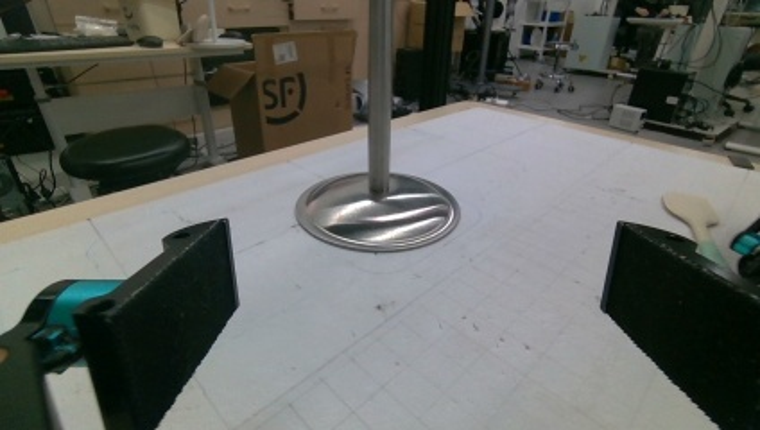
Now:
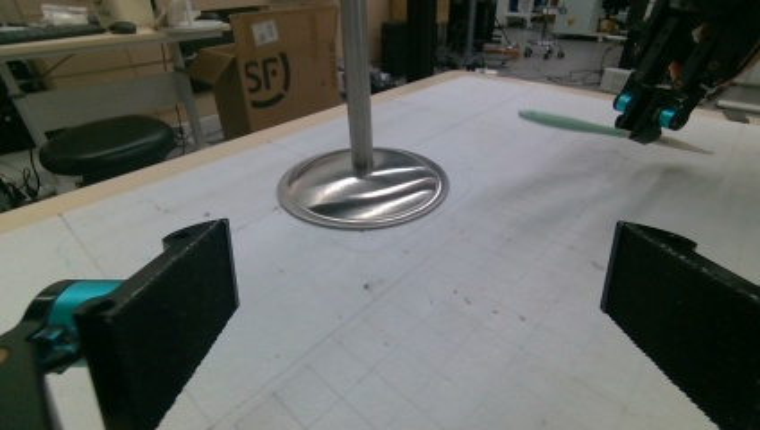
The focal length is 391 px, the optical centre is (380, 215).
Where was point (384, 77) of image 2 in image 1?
[397, 101]
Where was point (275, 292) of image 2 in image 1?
[292, 307]
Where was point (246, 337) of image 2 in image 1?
[264, 349]
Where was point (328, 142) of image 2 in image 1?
[345, 165]
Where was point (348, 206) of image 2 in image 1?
[363, 229]
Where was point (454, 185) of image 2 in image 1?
[465, 214]
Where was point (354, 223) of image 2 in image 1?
[368, 245]
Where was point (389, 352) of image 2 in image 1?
[400, 371]
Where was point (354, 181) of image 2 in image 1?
[369, 204]
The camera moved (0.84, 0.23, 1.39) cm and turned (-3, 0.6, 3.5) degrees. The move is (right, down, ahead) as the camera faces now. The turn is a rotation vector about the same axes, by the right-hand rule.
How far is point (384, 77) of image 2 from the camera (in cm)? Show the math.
Same point in image 1: (397, 101)
Lens distortion: small
Without the rotation = (397, 101) rotated by (3, -0.6, -3.5) degrees = (385, 78)
Parallax in x = 385 - 384 = 1 px, too small to triangulate
Depth by eye ≈ 278.2 cm
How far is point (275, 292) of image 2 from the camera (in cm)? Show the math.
Same point in image 1: (292, 307)
Lens distortion: small
Without the rotation = (292, 307) rotated by (3, -0.6, -3.5) degrees = (294, 291)
Parallax in x = 294 - 275 = 19 px
Pixels from centre = 294 - 380 = -86 px
Depth = (focal length · move right - pixels from centre · move ahead) / parallax = (391 · 0.84 - (-86) · 1.39) / 19 = (328.44 - (-119.54)) / 19 = 447.98 / 19 = 23.6 cm
